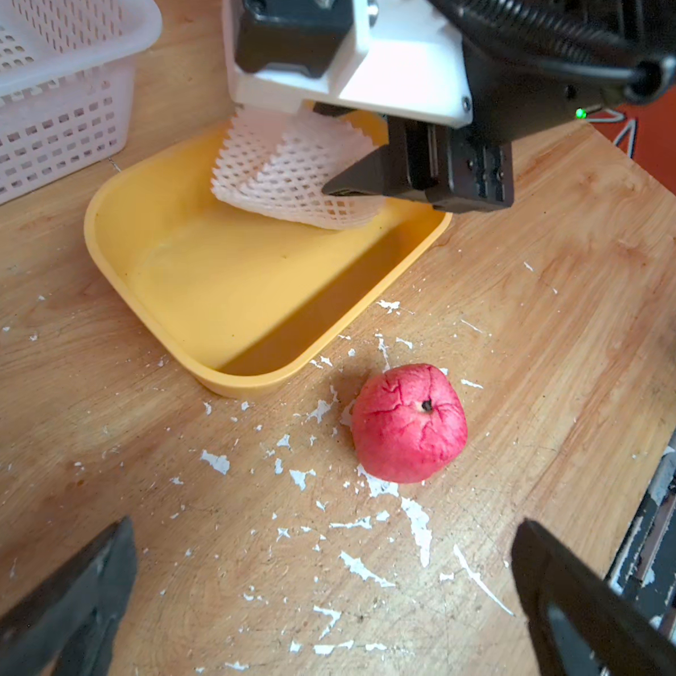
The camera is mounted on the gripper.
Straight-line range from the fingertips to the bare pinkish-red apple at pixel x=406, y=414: 13 cm.
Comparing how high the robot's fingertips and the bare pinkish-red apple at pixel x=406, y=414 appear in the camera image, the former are lower.
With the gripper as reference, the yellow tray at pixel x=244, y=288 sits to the left.
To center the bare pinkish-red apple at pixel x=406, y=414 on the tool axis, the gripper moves 5 cm right and 5 cm down.
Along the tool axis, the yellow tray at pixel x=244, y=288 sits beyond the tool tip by 21 cm.
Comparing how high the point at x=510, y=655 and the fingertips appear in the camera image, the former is lower.
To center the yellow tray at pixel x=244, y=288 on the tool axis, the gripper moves 6 cm left and 2 cm down.
